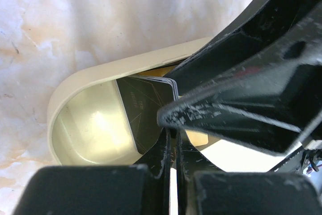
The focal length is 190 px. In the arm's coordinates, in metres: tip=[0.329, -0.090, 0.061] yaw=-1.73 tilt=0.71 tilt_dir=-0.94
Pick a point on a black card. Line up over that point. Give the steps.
Black card: pixel (143, 107)
Spot straight below the gripper: (147, 110)
Offset right in the picture ≈ -0.016 m
Offset up in the picture ≈ 0.016 m
Picture right, in the arm's axes = (cos(yaw), sin(yaw)) = (cos(-1.73), sin(-1.73)) = (-0.159, -0.987)
Picture up, in the arm's axes = (-sin(yaw), cos(yaw)) = (0.987, -0.159)
Move = offset right · picture right + offset up · picture up = -0.016 · (-0.159, -0.987) + 0.016 · (0.987, -0.159) = (0.018, 0.013) m
Goal = tip + move = (0.329, -0.090) + (0.018, 0.013) = (0.347, -0.077) m
Length of the move = √(0.018² + 0.013²) = 0.022 m
Lined up before the move (within 0.02 m)? 0.022 ≥ 0.02, so no
